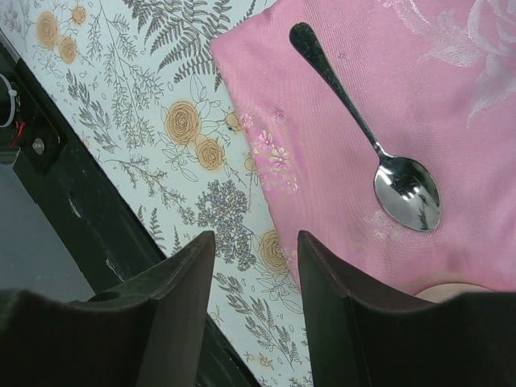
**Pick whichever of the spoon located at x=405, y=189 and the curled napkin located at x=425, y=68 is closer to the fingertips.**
The spoon

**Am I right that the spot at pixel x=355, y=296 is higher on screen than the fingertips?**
No

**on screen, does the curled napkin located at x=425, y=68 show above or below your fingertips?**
Above

